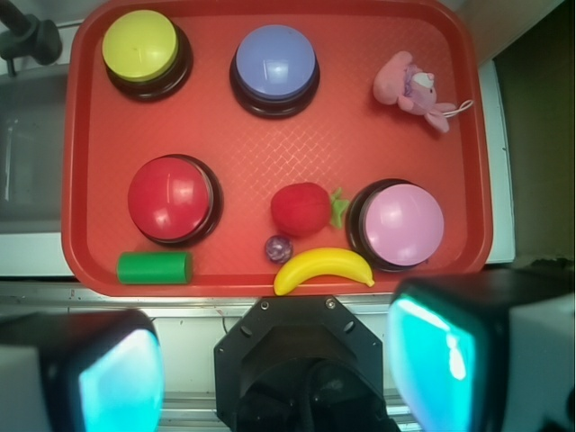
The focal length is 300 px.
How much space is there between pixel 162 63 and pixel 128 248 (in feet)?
0.566

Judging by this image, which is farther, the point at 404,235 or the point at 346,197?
the point at 346,197

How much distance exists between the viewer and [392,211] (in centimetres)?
24.7

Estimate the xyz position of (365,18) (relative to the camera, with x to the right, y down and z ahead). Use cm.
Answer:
(9.5, -20.8, 29.3)

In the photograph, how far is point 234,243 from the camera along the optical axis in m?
0.279

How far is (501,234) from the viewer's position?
0.285 metres

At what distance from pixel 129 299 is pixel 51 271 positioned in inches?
3.55

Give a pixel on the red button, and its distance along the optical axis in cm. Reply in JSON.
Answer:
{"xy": [172, 199], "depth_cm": 24.1}

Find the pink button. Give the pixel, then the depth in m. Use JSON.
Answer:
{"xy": [404, 226], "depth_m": 0.244}

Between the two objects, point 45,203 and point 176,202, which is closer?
point 176,202

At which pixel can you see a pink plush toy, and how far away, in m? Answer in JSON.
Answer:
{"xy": [409, 87], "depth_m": 0.267}

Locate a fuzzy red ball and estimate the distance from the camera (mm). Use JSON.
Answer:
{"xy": [301, 207], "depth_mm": 243}

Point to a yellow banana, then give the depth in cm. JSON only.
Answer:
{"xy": [324, 268], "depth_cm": 25.5}

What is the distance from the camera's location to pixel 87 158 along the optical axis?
28.2 cm

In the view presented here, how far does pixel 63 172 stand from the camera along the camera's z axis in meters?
0.269

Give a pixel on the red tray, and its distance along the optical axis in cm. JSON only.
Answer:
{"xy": [271, 145], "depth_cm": 28.4}

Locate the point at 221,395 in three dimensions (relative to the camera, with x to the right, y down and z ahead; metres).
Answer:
(-0.046, 0.155, 0.256)

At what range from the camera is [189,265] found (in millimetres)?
262

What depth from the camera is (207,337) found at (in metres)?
0.277

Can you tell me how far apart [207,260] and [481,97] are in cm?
31.2

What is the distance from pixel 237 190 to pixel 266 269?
80mm

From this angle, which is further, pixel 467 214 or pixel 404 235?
pixel 467 214

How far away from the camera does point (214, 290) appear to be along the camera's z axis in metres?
0.265
